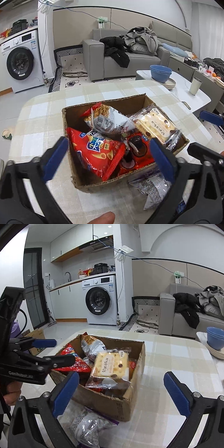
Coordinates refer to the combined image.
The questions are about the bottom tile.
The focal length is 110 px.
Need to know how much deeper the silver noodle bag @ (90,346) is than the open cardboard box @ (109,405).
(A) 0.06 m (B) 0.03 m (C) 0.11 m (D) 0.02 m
C
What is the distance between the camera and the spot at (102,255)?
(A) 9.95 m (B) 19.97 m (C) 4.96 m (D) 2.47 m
D
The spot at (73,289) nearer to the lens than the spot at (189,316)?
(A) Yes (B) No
B
